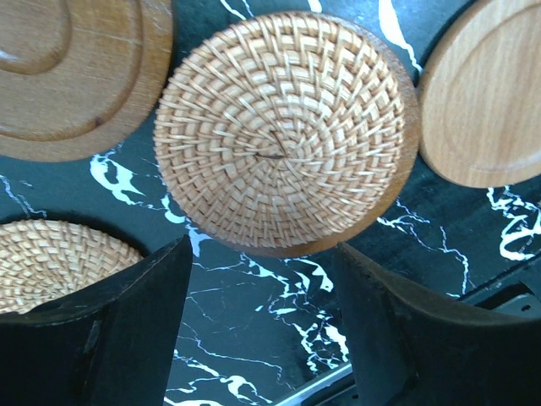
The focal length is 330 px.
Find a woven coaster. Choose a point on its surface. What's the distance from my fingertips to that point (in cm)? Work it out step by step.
Where the fingertips would meet: pixel (260, 247), depth ≈ 14.9 cm
Woven coaster: pixel (283, 131), depth ≈ 12.5 cm
Forward = object depth - fingertip depth = 12.5 - 14.9 = -2.4 cm
Right of the fingertips ≈ 0.9 cm
Down from the fingertips ≈ -4.7 cm
Total distance = √(forward² + right² + down²) = √((-2.4)² + 0.9² + (-4.7)²) = 5.4 cm
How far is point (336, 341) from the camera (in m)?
0.232
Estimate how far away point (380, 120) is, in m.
0.127
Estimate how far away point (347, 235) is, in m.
0.163
